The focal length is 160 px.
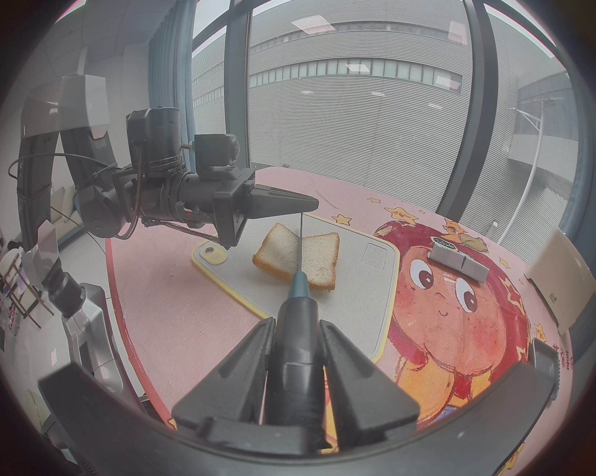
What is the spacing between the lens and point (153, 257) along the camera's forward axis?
0.193 metres

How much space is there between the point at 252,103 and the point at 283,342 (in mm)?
1428

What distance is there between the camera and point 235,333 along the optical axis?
0.130 metres

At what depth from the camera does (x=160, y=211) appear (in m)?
0.138

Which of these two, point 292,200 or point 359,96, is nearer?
point 292,200

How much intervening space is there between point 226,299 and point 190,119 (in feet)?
6.363

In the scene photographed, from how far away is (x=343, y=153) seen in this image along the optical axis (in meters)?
0.843

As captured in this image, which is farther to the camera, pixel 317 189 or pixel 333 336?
pixel 317 189

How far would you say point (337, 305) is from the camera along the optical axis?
158mm

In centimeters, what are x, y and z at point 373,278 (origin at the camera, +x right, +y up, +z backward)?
(9.4, -5.1, -18.8)

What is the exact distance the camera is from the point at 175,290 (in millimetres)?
157

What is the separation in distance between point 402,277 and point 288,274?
0.507 feet

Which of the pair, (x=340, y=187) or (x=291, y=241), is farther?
(x=340, y=187)

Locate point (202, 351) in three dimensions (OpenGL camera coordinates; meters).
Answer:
(-0.084, -0.101, -0.112)

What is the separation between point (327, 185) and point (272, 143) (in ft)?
2.852

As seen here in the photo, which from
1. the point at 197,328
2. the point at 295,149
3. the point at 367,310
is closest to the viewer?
the point at 197,328

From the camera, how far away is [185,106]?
1116 mm

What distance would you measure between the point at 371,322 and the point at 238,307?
0.441 ft

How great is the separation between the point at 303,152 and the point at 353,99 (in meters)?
0.453

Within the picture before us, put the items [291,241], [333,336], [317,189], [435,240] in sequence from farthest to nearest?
[317,189], [435,240], [291,241], [333,336]

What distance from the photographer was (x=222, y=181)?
138mm

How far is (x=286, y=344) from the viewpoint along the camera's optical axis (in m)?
0.065

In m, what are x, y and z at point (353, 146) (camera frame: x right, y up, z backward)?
(0.305, 0.501, -0.791)
